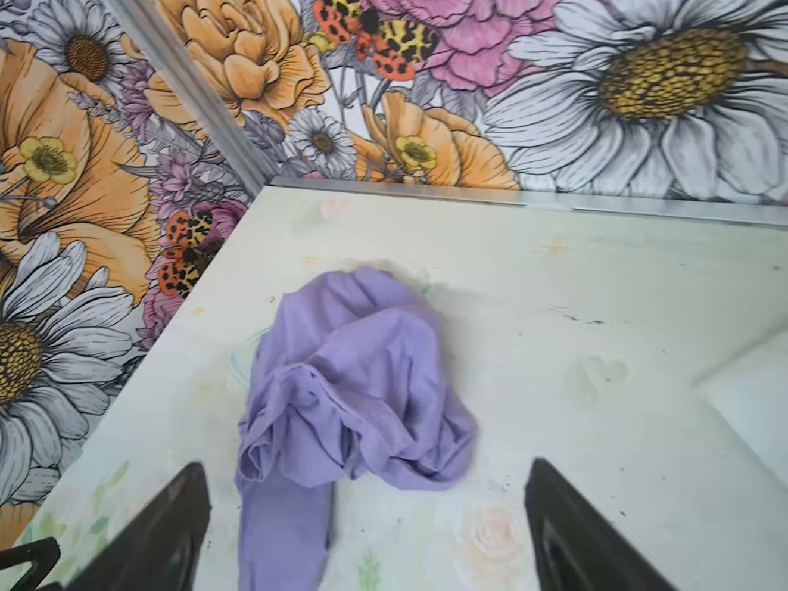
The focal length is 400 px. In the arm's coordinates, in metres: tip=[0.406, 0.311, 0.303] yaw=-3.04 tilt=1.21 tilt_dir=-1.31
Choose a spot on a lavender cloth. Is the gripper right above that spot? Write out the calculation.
Lavender cloth: pixel (355, 408)
Where the gripper would land: (516, 580)
Gap right in the image ≈ -0.099 m
Gap up in the image ≈ 0.111 m
Image right, in the arm's axes = (cos(yaw), sin(yaw)) = (cos(-3.04), sin(-3.04)) = (-0.995, -0.101)
Image up, in the arm's axes = (-sin(yaw), cos(yaw)) = (0.101, -0.995)
Move = gap right × image right + gap up × image up = -0.099 × (-0.995, -0.101) + 0.111 × (0.101, -0.995) = (0.110, -0.100) m
Goal = tip + move = (0.406, 0.311) + (0.110, -0.100) = (0.516, 0.211) m
Length of the move = √(0.110² + (-0.100)²) = 0.149 m
Lined up (within 0.02 m)? 0.149 ≥ 0.02, so no
